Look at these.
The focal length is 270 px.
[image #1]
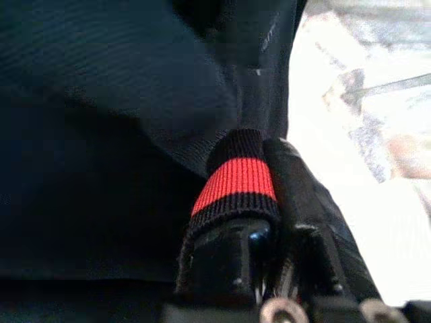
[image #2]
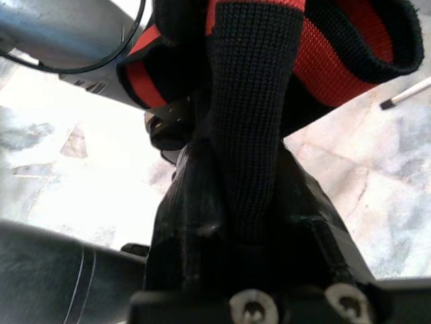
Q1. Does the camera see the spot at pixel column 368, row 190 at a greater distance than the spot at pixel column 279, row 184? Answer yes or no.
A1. yes

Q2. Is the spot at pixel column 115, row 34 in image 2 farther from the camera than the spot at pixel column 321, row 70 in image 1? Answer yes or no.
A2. no

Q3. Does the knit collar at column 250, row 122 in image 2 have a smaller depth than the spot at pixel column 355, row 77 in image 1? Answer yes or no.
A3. yes

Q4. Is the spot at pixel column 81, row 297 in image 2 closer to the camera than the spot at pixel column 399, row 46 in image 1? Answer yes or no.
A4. yes

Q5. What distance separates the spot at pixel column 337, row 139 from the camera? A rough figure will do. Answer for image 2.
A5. ~0.80 m

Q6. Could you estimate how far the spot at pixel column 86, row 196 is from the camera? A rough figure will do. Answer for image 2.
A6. ~0.82 m

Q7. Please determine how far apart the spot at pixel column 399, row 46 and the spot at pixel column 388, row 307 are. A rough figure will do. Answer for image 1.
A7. ~1.08 m

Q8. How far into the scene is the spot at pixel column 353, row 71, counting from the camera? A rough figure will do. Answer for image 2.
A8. ~0.07 m

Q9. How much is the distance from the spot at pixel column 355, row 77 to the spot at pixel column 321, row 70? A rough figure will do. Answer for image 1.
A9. ~0.11 m

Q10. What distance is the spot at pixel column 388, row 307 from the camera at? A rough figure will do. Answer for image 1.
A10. ~0.06 m

